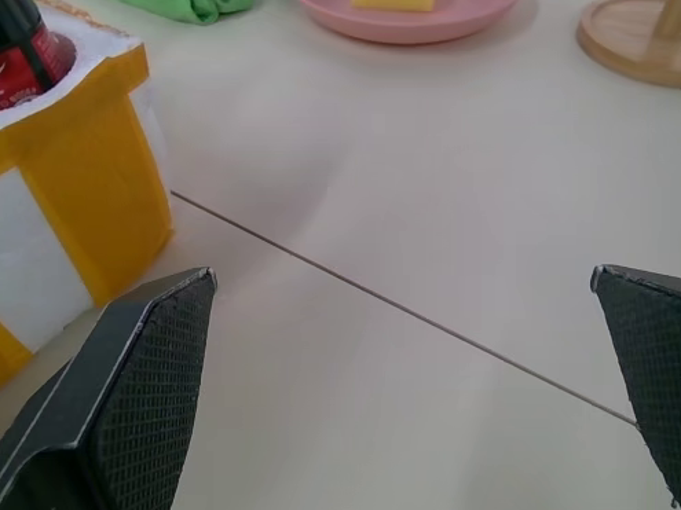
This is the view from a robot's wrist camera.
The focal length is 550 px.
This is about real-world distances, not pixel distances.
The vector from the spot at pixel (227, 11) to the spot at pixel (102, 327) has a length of 44 centimeters.
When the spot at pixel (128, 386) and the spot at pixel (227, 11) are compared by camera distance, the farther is the spot at pixel (227, 11).
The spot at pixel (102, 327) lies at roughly 7 centimeters from the camera.
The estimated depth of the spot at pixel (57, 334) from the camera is 23 centimeters.
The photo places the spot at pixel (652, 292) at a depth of 8 centimeters.
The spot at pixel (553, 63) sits 40 centimeters from the camera.
